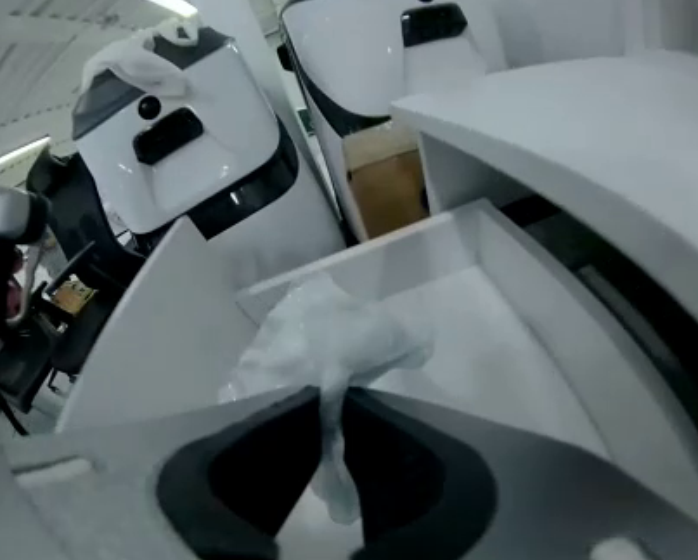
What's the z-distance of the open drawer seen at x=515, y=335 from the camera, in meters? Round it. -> Approximately 0.24 meters.
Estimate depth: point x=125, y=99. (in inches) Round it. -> Approximately 15 inches.
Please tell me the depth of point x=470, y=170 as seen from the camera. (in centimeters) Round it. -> Approximately 26 centimeters.
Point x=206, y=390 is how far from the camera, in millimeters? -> Approximately 203 millimeters.
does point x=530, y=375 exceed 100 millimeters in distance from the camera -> Yes.
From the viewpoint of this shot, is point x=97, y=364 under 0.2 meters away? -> Yes.
